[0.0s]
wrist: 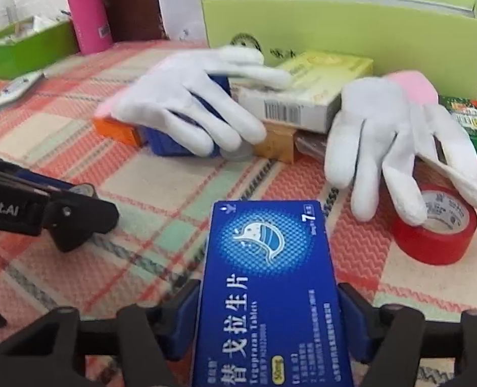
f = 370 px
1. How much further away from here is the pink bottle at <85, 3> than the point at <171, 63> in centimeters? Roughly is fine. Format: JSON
{"value_cm": 28}
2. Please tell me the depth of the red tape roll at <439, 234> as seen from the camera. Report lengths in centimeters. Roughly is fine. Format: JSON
{"value_cm": 17}
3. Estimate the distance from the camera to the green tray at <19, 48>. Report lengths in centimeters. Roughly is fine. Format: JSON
{"value_cm": 53}
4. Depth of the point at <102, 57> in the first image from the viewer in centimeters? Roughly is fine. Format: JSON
{"value_cm": 55}
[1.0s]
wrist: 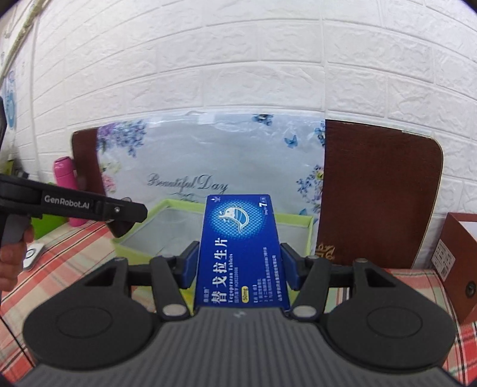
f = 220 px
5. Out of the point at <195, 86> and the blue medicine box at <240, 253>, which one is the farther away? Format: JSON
{"value": "point at <195, 86>"}
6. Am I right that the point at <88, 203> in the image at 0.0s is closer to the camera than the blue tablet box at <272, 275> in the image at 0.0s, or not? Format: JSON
{"value": false}
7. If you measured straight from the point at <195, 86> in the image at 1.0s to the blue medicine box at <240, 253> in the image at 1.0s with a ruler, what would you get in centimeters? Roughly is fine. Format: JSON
{"value_cm": 33}
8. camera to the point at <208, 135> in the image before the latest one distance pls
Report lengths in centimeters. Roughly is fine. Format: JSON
{"value_cm": 24}
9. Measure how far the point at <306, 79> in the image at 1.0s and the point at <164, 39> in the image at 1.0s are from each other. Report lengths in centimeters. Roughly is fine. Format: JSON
{"value_cm": 28}
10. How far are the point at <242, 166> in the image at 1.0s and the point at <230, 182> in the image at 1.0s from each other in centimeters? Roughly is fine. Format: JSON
{"value_cm": 3}
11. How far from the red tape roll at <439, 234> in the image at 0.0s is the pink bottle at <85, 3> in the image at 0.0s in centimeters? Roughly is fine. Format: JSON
{"value_cm": 65}
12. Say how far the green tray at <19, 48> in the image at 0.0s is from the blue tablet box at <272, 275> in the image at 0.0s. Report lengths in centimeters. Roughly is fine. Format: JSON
{"value_cm": 62}
